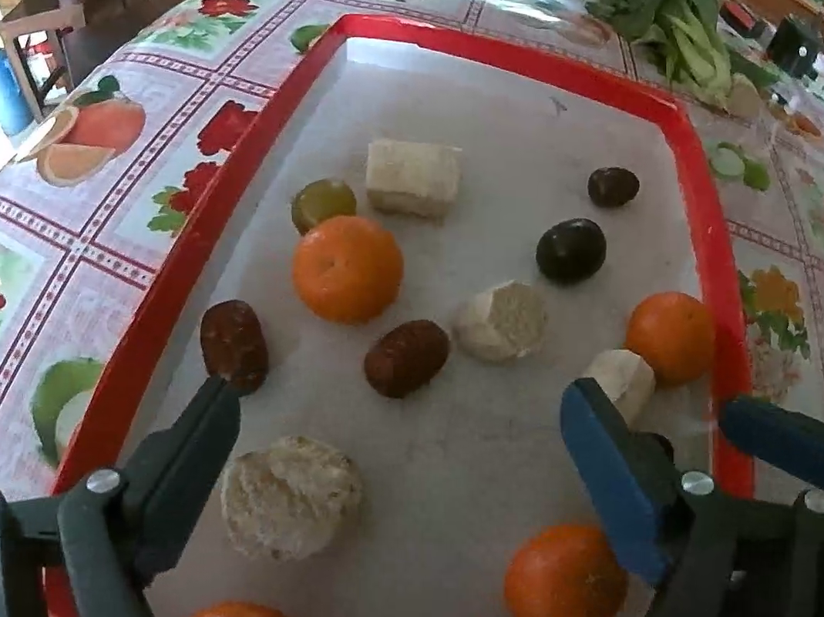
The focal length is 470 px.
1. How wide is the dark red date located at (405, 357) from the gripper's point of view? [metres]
0.020m
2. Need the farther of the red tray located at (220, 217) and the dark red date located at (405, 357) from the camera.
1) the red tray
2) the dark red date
1)
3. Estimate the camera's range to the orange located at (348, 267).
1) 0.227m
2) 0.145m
2)
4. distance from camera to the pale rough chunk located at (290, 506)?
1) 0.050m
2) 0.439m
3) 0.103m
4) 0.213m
3)
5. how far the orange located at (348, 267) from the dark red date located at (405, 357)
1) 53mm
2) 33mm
2)
